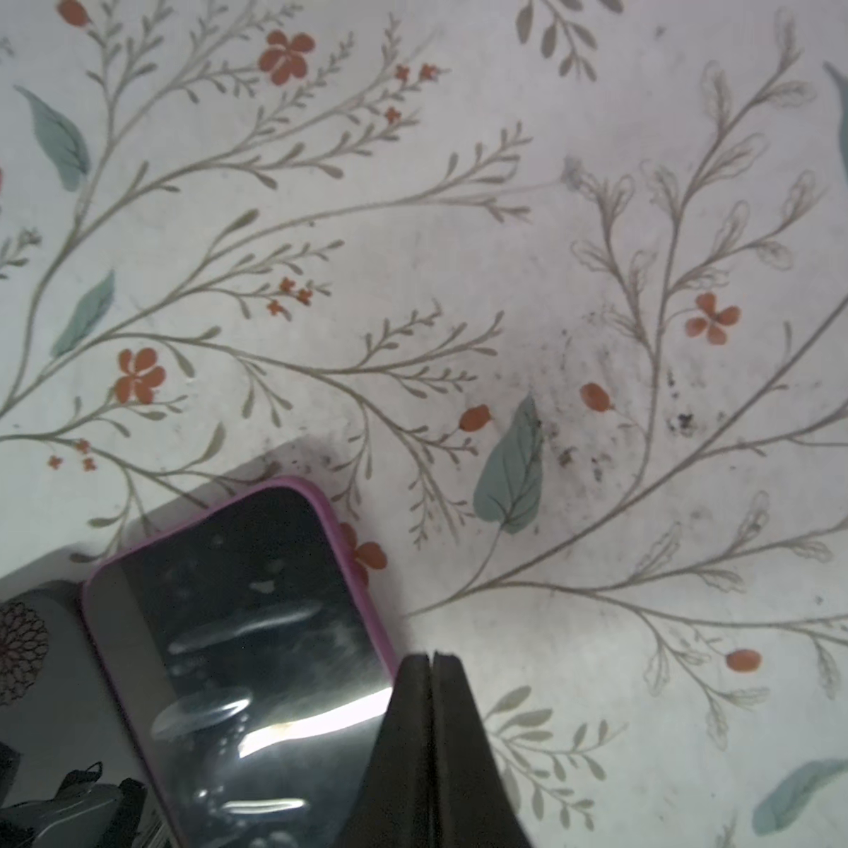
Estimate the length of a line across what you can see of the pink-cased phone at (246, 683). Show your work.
True span ≈ 7.4 cm
Edge pixels: (131, 732), (382, 627)
Span in pixels = √((382 - 131)² + (732 - 627)²) = 272 px
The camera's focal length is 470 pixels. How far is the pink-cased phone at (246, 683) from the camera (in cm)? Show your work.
Depth = focal length · true span / span in pixels = 470 · 7.4 / 272 = 12.8 cm
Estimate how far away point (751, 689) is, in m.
0.119
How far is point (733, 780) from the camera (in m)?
0.120
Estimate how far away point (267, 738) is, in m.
0.123
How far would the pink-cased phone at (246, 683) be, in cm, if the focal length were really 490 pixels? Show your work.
Depth = focal length · true span / span in pixels = 490 · 7.4 / 272 = 13.3 cm
